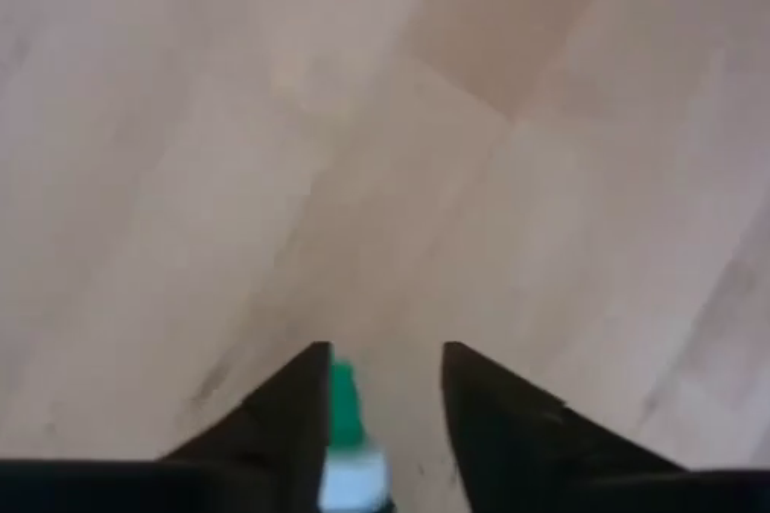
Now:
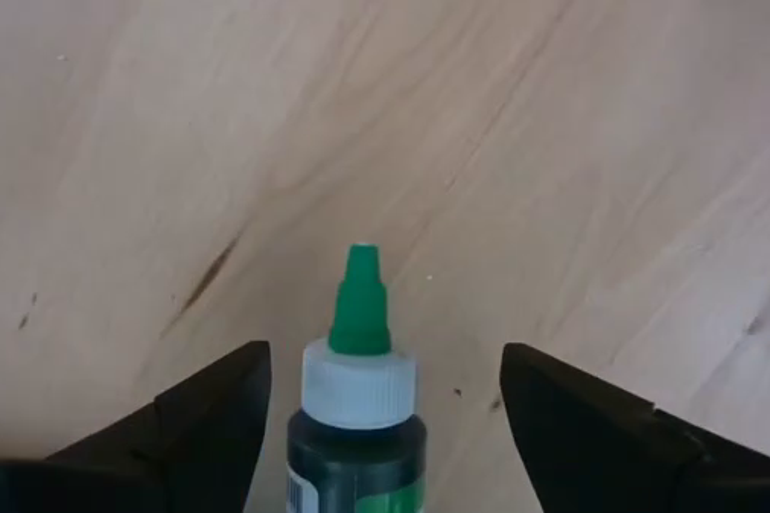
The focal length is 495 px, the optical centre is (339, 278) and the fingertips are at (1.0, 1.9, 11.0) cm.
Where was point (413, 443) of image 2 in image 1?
out of view
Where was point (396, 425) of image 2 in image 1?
out of view
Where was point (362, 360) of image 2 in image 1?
[347, 456]
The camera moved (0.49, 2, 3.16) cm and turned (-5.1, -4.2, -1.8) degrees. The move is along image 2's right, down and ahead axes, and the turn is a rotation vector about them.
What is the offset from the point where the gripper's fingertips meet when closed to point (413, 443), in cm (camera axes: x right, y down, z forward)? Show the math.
In image 1: out of view, so can't triangulate
Depth ≈ 10.3 cm
Right of the camera = (x - centre x) * depth / focal length = (413 - 339) * 10.3 / 495 = 1.5 cm
Down from the camera = (y - centre y) * depth / focal length = (443 - 278) * 10.3 / 495 = 3.4 cm
From the fingertips = (right, down, depth) - fingertips = (1.5, 3.4, 10.3) - (1.0, 1.9, 11.0) = (0.5, 1.5, -0.7) cm
Between the fingers? maybe
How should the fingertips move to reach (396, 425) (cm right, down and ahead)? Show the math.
In image 1: out of view, so can't triangulate
Depth ≈ 10.5 cm
Right of the camera = (x - centre x) * depth / focal length = (396 - 339) * 10.5 / 495 = 1.2 cm
Down from the camera = (y - centre y) * depth / focal length = (425 - 278) * 10.5 / 495 = 3.1 cm
From the fingertips = (right, down, depth) - fingertips = (1.2, 3.1, 10.5) - (1.0, 1.9, 11.0) = (0.2, 1.2, -0.5) cm
Between the fingers? yes
